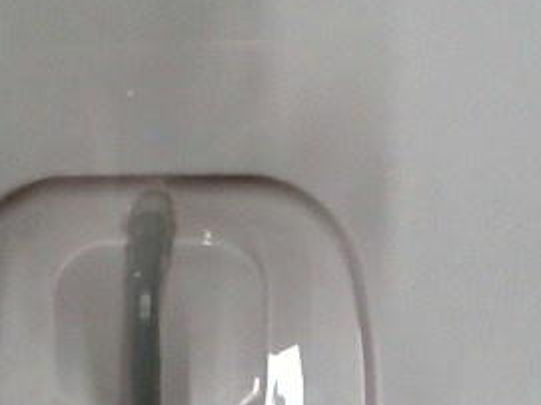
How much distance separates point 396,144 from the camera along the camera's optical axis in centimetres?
17.3

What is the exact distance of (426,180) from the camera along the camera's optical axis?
175mm

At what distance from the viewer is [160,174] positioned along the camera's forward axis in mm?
169

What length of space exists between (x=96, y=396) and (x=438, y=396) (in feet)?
0.258

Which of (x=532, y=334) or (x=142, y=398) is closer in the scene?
(x=142, y=398)

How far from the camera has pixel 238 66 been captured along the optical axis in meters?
0.166

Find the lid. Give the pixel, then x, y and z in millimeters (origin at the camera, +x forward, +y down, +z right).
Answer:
(452, 120), at (173, -18, 39)

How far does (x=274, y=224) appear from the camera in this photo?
175 millimetres

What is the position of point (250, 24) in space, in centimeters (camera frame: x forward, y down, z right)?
(16.4, -3.8, -0.4)

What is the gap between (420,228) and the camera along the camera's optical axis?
0.177 meters

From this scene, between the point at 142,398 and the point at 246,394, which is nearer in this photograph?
the point at 142,398

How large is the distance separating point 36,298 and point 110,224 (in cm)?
2.4

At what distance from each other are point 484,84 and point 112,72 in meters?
0.080

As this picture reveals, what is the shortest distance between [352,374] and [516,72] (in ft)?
0.251

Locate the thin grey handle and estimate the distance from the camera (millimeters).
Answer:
(146, 290), 163 millimeters

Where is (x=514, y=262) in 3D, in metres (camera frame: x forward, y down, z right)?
(0.177, 0.013, 0.054)

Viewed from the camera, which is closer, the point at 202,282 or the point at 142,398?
the point at 142,398

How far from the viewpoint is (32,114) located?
163 mm

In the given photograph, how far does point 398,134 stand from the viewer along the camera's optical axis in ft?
0.567
